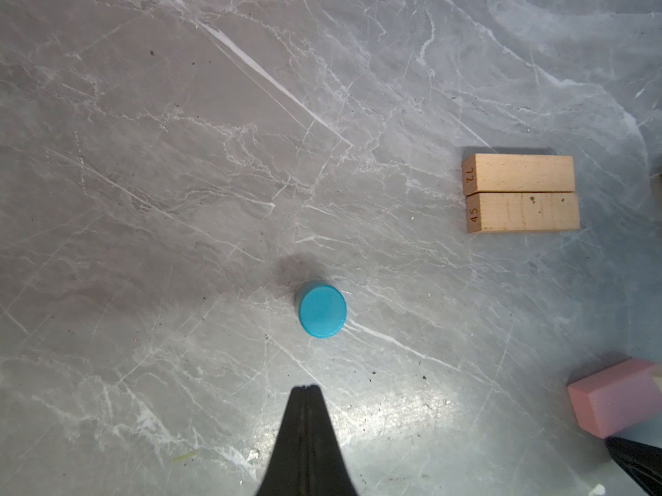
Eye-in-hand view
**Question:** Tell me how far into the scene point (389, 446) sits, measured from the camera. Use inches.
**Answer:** 7.7 inches

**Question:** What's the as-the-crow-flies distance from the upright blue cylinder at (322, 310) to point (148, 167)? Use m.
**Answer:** 0.144 meters

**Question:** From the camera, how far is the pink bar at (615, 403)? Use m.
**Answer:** 0.210 meters

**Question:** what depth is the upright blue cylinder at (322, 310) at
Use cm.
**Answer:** 16.1 centimeters

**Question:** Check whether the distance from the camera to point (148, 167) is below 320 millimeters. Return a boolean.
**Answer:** true

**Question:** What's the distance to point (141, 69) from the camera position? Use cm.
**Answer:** 17.7 centimeters

